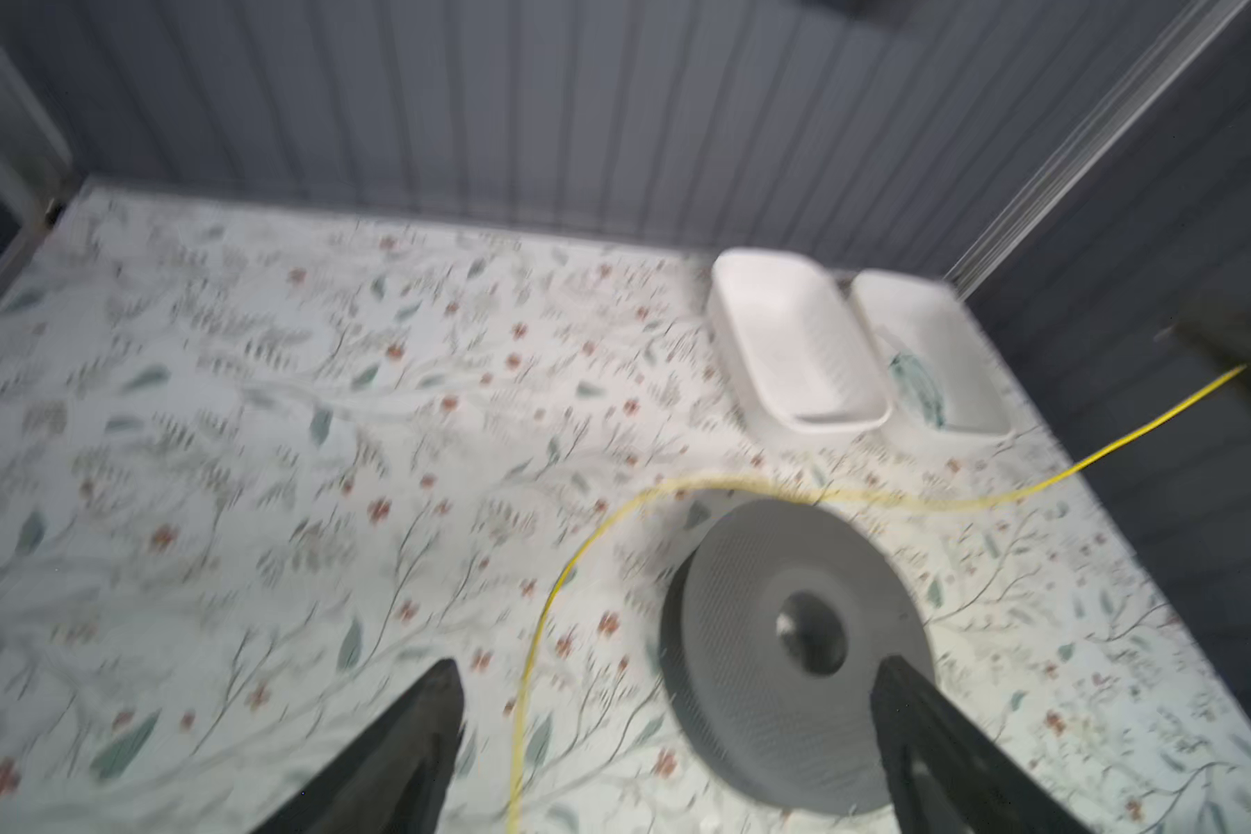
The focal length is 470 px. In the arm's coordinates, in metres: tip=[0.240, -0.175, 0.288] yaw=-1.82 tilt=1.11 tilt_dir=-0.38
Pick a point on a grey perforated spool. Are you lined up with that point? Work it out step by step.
Grey perforated spool: pixel (771, 699)
Spot straight below the gripper: (556, 755)
Error right in the image ~ 0.129 m
Error up in the image ~ 0.027 m
Image right, in the arm's axes = (cos(yaw), sin(yaw)) = (cos(-1.82), sin(-1.82)) = (-0.247, -0.969)
Image up, in the arm's axes = (-sin(yaw), cos(yaw)) = (0.969, -0.247)
Move = error right * image right + error up * image up = 0.129 * (-0.247, -0.969) + 0.027 * (0.969, -0.247) = (-0.006, -0.132) m
Goal = tip + move = (0.240, -0.175) + (-0.006, -0.132) = (0.234, -0.307) m
Distance to move = sqrt((-0.006)**2 + (-0.132)**2) = 0.132 m
Lined up (within 0.02 m)? 0.132 >= 0.02, so no
